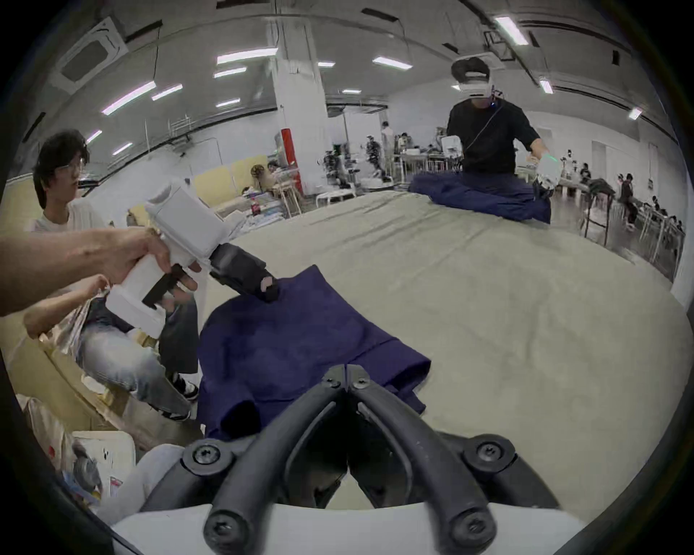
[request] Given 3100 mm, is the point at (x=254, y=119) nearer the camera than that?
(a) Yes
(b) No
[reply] (b)
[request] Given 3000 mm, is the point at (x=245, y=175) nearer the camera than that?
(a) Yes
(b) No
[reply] (b)
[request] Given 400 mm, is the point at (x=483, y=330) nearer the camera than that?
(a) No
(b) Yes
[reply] (b)
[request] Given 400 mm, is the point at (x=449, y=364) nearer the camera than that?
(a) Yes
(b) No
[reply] (a)
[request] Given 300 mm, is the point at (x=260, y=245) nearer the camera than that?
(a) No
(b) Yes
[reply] (a)
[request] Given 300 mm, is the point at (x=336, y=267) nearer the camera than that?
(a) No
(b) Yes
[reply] (a)
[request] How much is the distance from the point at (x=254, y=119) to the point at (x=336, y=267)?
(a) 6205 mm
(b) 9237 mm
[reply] (b)
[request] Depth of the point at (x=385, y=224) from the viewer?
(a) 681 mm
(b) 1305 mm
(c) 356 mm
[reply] (a)
